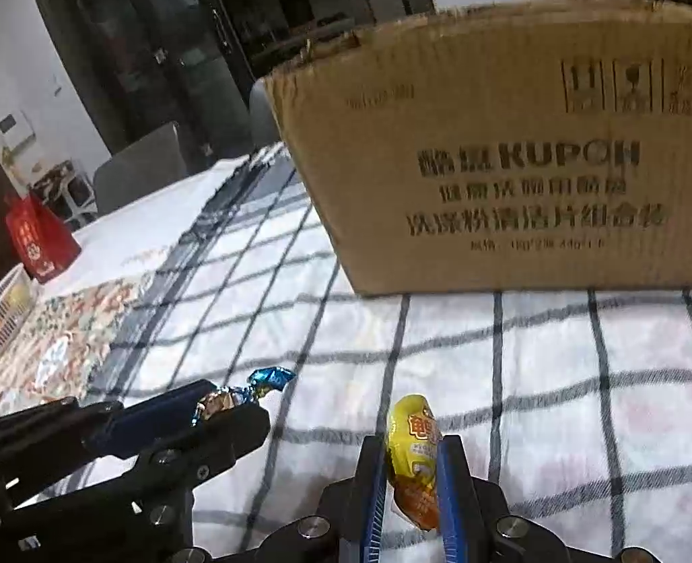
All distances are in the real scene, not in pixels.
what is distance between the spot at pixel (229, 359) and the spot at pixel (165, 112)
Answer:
178.2 centimeters
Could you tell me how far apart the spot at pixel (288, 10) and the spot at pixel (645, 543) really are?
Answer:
407.2 centimeters
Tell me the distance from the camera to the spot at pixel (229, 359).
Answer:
28.3 centimeters
